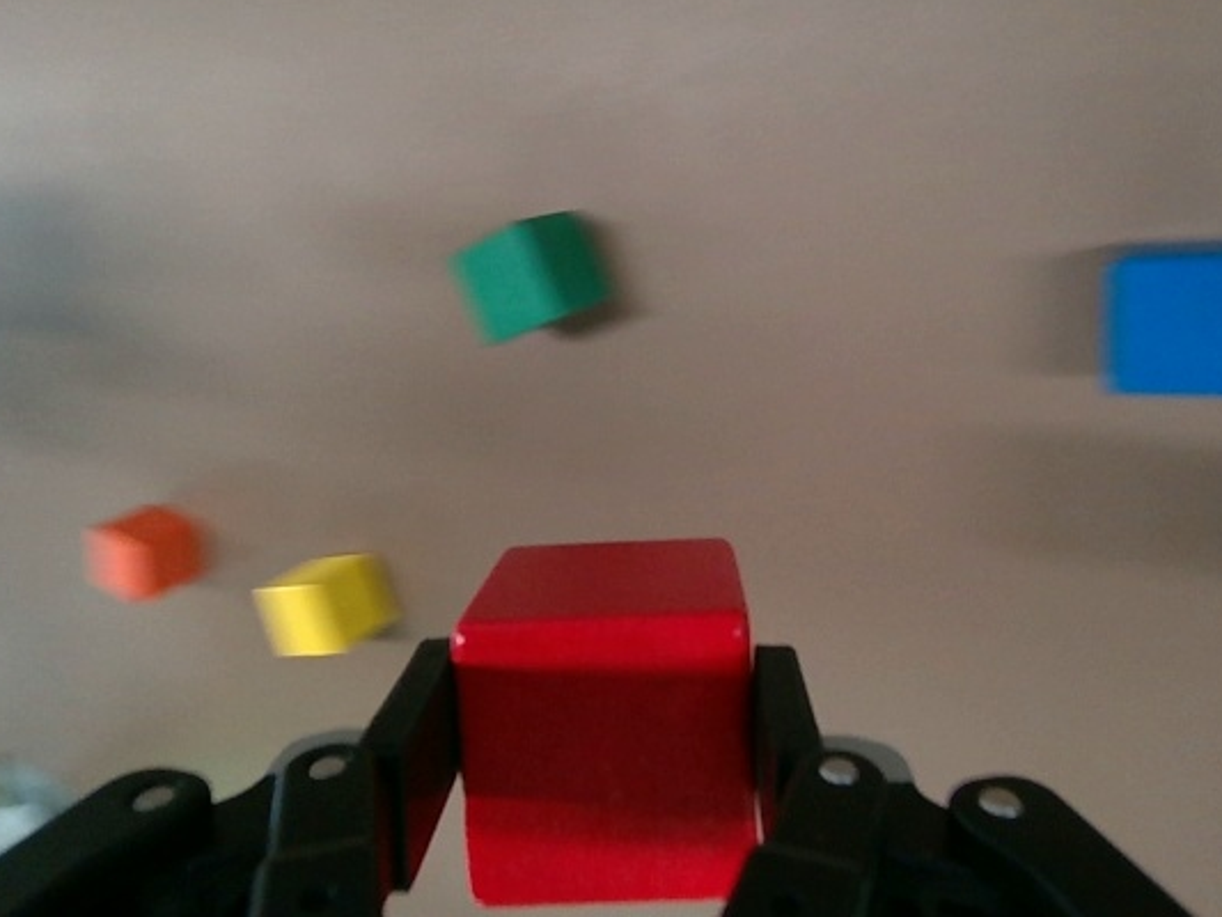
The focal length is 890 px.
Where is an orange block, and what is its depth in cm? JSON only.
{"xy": [145, 551], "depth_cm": 64.3}
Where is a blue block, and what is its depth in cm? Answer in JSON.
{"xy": [1195, 310], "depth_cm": 30.1}
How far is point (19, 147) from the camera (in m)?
0.657
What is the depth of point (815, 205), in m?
0.399
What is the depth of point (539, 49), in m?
0.442
